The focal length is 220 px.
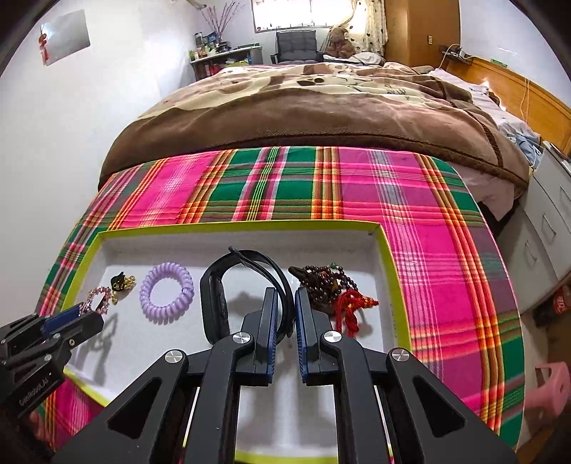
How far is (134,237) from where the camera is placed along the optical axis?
0.584 ft

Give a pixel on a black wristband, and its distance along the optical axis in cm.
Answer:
(213, 296), 12.3 cm

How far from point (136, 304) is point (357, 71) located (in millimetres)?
1306

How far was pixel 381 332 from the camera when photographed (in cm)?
12.7

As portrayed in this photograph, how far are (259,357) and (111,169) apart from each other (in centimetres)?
87.8

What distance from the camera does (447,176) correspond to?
0.223 m

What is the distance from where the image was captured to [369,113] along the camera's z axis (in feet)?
1.722

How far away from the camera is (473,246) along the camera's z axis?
157 millimetres

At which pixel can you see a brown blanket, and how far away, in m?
[303,106], 0.557 m

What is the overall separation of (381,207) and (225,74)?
4.415ft

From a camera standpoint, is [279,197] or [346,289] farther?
[279,197]

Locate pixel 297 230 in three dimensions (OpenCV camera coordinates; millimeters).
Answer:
(10, -7, 158)

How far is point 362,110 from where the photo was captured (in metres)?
0.537

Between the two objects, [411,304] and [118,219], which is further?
[118,219]

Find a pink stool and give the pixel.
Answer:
[548,387]

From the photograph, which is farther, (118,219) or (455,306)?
(118,219)

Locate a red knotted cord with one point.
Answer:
[352, 308]

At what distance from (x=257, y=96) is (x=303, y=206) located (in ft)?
1.984

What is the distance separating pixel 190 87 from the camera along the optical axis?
32.19 inches

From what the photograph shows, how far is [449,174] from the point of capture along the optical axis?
226mm

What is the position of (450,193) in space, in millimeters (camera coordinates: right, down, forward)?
(200, -56, 205)
